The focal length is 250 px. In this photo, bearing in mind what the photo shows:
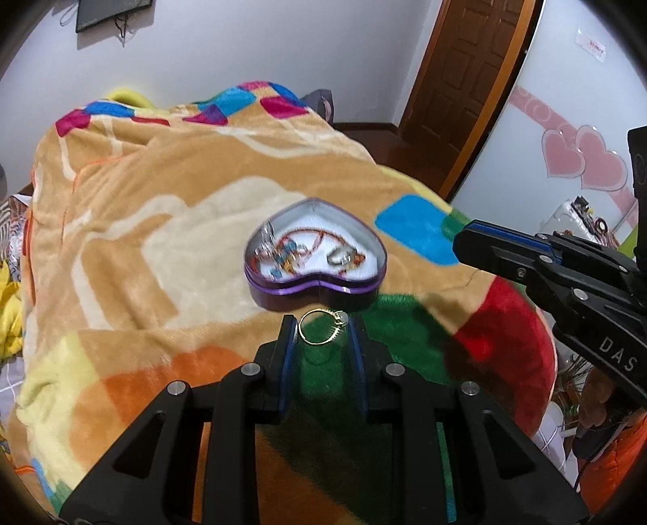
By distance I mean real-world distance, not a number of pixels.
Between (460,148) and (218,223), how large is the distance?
1.864m

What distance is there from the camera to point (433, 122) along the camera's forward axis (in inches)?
63.21

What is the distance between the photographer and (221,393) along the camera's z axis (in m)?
0.064

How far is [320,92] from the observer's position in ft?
3.945

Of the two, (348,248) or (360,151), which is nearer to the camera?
(348,248)

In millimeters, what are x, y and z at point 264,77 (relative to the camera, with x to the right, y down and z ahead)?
(-344, -1060, 1126)

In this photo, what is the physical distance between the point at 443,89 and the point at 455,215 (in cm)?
180.9

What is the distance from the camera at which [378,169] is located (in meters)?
0.319

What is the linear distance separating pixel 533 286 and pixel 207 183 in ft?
0.912

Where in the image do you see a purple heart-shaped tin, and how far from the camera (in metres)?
(316, 289), 0.165 metres

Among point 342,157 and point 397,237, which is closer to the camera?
point 397,237

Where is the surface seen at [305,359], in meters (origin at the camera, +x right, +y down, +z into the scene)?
(-0.012, 0.064, 0.152)

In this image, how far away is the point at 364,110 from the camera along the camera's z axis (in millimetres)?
1715

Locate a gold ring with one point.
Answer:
[321, 329]

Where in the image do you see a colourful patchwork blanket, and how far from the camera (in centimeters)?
(161, 225), 20.0 centimeters

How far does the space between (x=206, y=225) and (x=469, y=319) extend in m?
0.250

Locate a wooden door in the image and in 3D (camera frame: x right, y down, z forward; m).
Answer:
(464, 76), at (1.004, -1.312, 1.192)

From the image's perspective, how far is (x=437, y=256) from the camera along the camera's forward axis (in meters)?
0.225

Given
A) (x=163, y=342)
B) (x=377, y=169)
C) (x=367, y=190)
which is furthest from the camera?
(x=377, y=169)

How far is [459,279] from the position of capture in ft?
0.675

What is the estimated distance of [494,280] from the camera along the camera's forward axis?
8.37 inches
